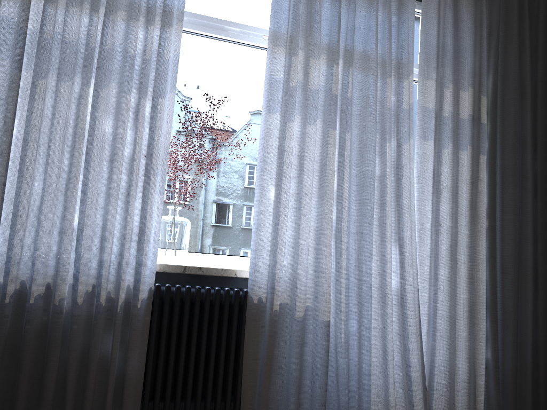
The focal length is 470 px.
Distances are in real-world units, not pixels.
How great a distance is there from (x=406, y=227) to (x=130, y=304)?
4.63 feet

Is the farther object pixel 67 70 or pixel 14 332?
pixel 67 70

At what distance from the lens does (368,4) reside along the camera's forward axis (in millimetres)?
2591

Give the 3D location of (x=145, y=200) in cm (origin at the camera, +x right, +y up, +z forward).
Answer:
(-57, 5, 210)

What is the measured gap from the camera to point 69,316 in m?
2.01

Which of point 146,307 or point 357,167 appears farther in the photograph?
point 357,167

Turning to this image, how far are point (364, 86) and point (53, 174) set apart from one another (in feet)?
5.22

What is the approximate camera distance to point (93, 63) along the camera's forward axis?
210 cm

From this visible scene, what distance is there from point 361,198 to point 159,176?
1.01 m

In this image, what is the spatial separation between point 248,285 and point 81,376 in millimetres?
817

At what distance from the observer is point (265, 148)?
233 cm

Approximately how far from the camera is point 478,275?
2.59 m

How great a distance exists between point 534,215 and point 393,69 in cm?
117

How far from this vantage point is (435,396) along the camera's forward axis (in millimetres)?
2428

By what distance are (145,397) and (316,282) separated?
0.94 m

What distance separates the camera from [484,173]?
2668 mm

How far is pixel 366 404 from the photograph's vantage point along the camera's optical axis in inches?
89.8

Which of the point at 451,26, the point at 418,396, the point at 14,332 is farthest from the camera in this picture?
the point at 451,26

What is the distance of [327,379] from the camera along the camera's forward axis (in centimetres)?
226

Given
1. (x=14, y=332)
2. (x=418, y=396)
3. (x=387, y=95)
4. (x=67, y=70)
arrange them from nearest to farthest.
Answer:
(x=14, y=332)
(x=67, y=70)
(x=418, y=396)
(x=387, y=95)

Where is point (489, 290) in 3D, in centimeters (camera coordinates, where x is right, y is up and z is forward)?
(119, -43, 261)

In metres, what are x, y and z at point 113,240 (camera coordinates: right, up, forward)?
(-0.70, -0.12, 2.07)

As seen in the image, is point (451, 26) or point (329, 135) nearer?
point (329, 135)
